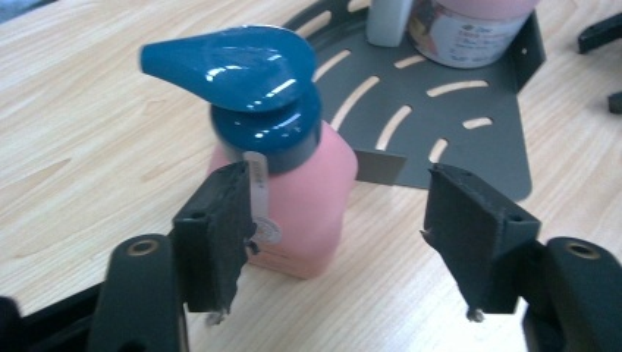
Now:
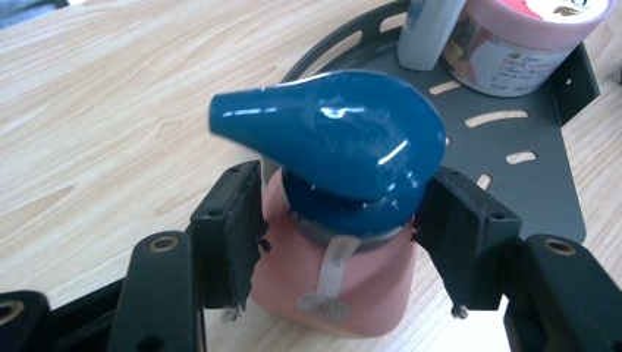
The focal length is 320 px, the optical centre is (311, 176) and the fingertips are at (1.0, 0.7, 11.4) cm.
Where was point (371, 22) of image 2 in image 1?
[339, 2]
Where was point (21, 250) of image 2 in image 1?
[27, 212]
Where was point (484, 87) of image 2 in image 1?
[445, 59]
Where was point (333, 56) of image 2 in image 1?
[306, 35]
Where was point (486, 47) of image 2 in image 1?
[442, 21]
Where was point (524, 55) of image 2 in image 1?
[476, 26]
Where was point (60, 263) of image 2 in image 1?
[61, 223]
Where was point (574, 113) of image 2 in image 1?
[526, 80]
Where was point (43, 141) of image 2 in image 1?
[42, 121]
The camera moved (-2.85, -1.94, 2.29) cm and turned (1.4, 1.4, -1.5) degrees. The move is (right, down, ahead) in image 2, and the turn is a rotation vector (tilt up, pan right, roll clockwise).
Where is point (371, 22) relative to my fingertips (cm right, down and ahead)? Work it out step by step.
In image 1: (339, 2)
Lens distortion: small
Corrected for the turn = (339, 2) rotated by (-1.4, -1.4, 1.5) degrees = (335, 13)
Shift in x = 335 - 371 = -36 px
Pixels from centre = 335 - 311 = 24 px
Depth = (focal length * move right - pixels from centre * move ahead) / shift = (320 * (-2.85) - 24 * 2.29) / (-36) = (-912 - 54.96) / (-36) = -966.96 / (-36) = 26.9 cm
Right of the camera = (x - centre x) * depth / focal length = (371 - 311) * 26.9 / 320 = 5.0 cm
Down from the camera = (y - centre y) * depth / focal length = (22 - 176) * 26.9 / 320 = -12.9 cm
Offset = (right, down, depth) - fingertips = (5.0, -12.9, 26.9) - (1.0, 0.7, 11.4) = (4.0, -13.6, 15.5) cm
Between the fingers? no
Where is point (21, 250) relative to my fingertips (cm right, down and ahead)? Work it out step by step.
In image 1: (27, 212)
Lens distortion: small
Corrected for the turn = (27, 212) rotated by (-1.4, -1.4, 1.5) degrees = (11, 213)
Shift in y = 213 - 250 = -37 px
Pixels from centre = 213 - 176 = 37 px
Depth = (focal length * move down - pixels from centre * move ahead) / shift = (320 * (-1.94) - 37 * 2.29) / (-37) = (-620.8 - 84.73) / (-37) = -705.53 / (-37) = 19.1 cm
Right of the camera ~ -17.5 cm
Down from the camera ~ 4.5 cm
Offset = (right, down, depth) - fingertips = (-17.5, 4.5, 19.1) - (1.0, 0.7, 11.4) = (-18.5, 3.8, 7.7) cm
Between the fingers? no
